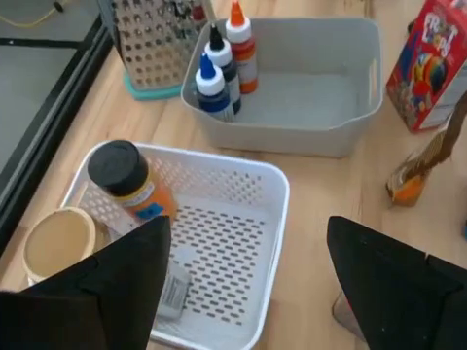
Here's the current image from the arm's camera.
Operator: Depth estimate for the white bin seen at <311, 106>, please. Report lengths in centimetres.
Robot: Roughly 39.1 cm.
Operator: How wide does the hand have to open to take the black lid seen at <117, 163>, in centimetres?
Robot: Roughly 4.9 cm.
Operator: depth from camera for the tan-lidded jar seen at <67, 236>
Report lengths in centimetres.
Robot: Roughly 23.1 cm.
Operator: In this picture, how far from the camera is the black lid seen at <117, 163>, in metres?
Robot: Roughly 0.258 m.
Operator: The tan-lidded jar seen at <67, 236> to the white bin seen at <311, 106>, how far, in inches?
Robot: Roughly 12.1 in.
